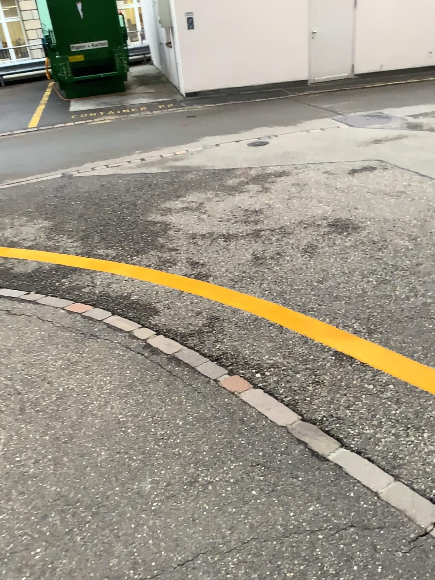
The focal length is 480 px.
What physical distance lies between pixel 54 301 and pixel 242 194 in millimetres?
2293

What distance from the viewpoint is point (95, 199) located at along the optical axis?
4.99 metres

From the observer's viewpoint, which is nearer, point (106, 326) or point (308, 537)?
point (308, 537)

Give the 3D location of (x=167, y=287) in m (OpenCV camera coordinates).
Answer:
(-0.32, 0.03, 3.13)

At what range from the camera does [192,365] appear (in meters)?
2.36

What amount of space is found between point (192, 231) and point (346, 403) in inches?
90.0

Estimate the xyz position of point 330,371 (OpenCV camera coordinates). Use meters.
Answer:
(0.53, 0.41, 2.24)

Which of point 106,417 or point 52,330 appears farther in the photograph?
point 52,330

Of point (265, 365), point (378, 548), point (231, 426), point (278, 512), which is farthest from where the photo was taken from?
point (265, 365)

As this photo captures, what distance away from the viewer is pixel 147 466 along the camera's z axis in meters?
1.81

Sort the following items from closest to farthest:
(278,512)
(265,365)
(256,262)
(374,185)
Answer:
(278,512) < (265,365) < (256,262) < (374,185)

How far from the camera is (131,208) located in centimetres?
465

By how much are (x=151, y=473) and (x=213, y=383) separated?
21.5 inches

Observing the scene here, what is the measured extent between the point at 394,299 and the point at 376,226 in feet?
3.64

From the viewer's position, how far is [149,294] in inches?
121

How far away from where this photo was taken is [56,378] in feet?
7.68

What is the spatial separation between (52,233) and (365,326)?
2931mm

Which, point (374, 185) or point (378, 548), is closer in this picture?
point (378, 548)

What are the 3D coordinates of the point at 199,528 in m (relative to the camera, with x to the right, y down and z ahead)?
(-0.06, 0.80, 1.57)

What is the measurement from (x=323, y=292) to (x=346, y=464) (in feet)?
4.23

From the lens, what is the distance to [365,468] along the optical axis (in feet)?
5.61

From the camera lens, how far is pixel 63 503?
170 centimetres

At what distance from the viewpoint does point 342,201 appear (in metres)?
4.25
